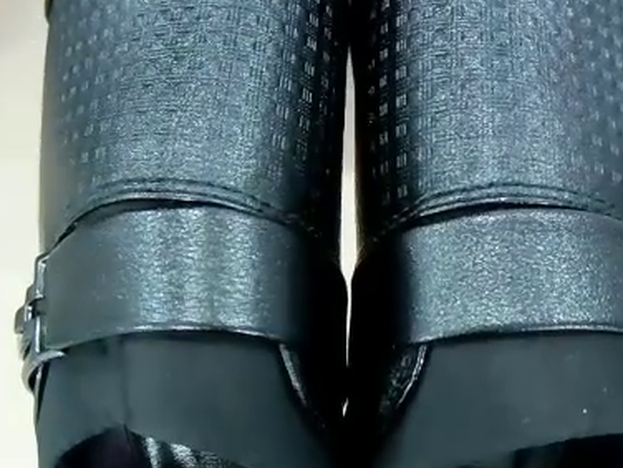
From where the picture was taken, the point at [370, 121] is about 121 mm away.
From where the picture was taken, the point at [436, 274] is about 99 mm away.
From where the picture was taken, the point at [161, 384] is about 93 mm away.
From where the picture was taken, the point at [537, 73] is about 104 mm away.
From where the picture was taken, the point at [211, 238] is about 100 mm away.
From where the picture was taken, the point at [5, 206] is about 346 mm away.
